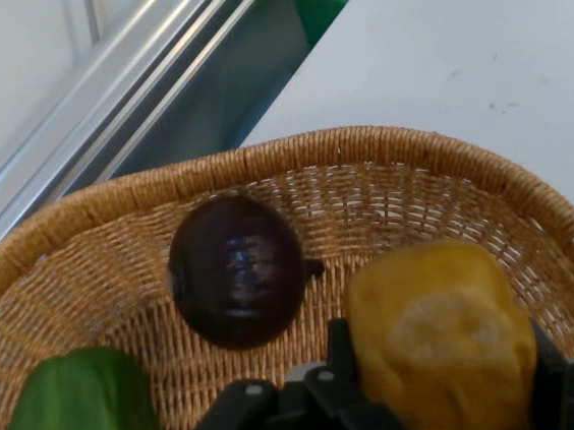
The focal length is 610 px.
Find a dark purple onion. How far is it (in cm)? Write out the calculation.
Location: (238, 270)
Edge pixels: (178, 228), (295, 316)
Size in pixels = √((295 - 178)² + (316 - 228)²) = 146 px
Actual size ≈ 7.6 cm
Depth = focal length × actual size / size in pixels = 610 × 7.6 / 146 = 31.8 cm
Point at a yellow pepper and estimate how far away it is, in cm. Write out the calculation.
Location: (444, 340)
Edge pixels: (354, 350), (534, 338)
Size in pixels = √((534 - 354)² + (350 - 338)²) = 180 px
Actual size ≈ 4.5 cm
Depth = focal length × actual size / size in pixels = 610 × 4.5 / 180 = 15.2 cm
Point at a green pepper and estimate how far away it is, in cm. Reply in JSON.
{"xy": [82, 422], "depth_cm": 29.1}
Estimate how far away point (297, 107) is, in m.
0.447
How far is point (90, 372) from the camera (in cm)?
30.1
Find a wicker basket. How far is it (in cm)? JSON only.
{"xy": [398, 151], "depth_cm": 32.5}
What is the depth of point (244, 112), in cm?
60.4
